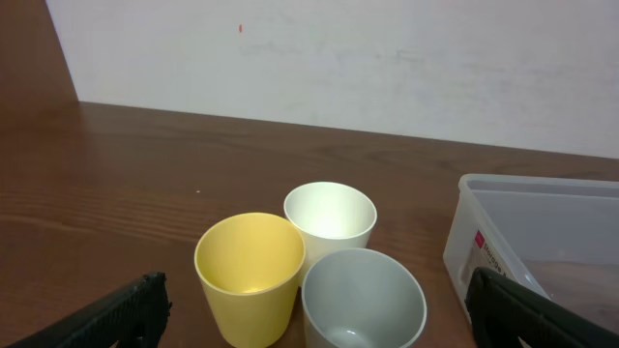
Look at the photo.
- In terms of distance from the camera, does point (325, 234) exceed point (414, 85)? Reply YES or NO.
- NO.
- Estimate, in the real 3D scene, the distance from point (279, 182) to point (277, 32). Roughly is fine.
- About 26 centimeters apart.
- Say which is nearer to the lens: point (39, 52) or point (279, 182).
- point (279, 182)
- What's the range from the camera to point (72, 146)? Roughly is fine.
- Depth: 49 centimeters.
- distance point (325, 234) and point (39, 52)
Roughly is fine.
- Roughly 62 centimeters.
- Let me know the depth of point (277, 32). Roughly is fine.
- It's roughly 53 centimeters from the lens.
